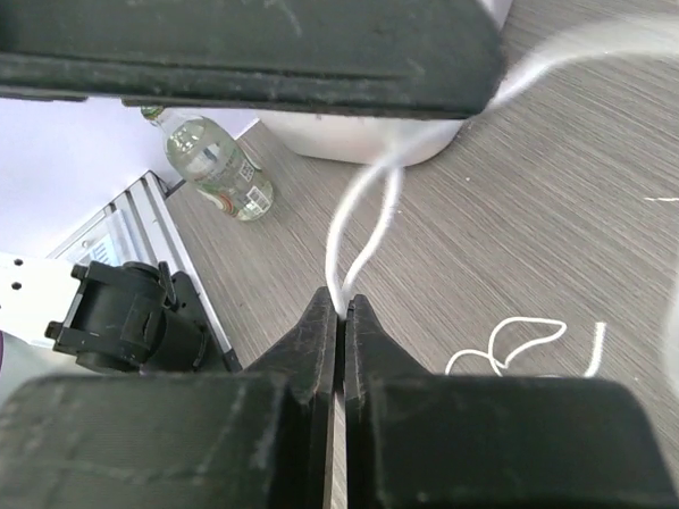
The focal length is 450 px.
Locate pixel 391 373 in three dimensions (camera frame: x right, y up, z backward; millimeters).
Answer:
(9, -22, -81)

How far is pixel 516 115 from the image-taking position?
0.43 meters

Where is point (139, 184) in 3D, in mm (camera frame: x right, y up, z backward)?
(-290, 101, -647)

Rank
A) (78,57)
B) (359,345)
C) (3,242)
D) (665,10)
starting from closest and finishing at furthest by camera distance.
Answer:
(78,57) < (359,345) < (665,10) < (3,242)

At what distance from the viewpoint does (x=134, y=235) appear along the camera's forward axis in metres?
0.60

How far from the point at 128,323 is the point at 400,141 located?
279mm

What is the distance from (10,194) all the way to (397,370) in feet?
2.21

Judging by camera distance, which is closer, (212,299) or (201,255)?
(212,299)

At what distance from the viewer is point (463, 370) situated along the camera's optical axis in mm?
348

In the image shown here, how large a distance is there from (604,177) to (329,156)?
0.870ft

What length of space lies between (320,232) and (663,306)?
11.97 inches

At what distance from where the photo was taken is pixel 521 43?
0.47 meters

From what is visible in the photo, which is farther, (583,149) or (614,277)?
(583,149)

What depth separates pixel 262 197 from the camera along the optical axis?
1.630ft

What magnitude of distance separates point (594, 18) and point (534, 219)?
0.24 meters

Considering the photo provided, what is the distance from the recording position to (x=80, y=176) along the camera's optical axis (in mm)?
612

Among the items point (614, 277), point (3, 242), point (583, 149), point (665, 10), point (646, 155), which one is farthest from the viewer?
point (3, 242)

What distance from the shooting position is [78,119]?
564 millimetres

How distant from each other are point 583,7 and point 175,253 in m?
0.54

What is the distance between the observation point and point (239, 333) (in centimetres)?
45.6

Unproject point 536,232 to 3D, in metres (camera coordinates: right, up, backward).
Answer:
(0.168, 0.019, -0.373)

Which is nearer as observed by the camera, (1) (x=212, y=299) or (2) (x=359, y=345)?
(2) (x=359, y=345)

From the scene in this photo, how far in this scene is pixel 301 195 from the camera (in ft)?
1.66
